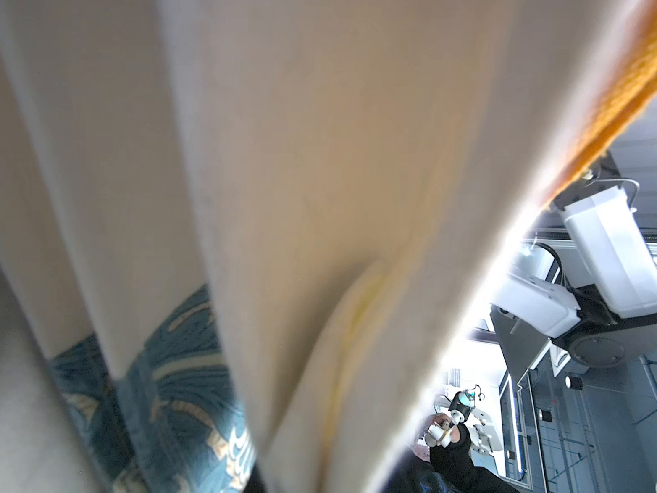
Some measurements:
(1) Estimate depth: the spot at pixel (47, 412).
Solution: Looking through the camera, the spot at pixel (47, 412) is about 7.7 cm away.
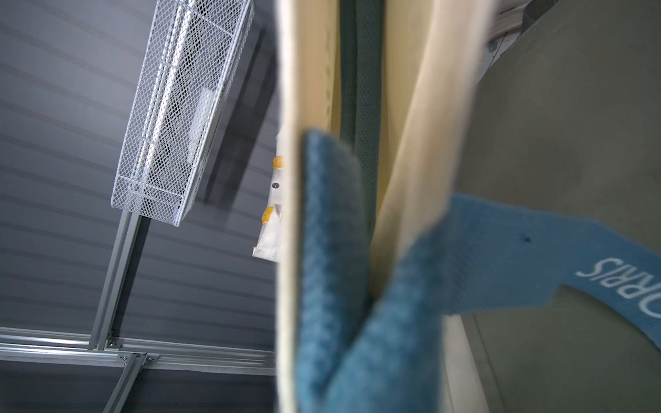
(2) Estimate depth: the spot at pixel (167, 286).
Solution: Looking through the camera, the spot at pixel (167, 286) is about 58.5 cm away.
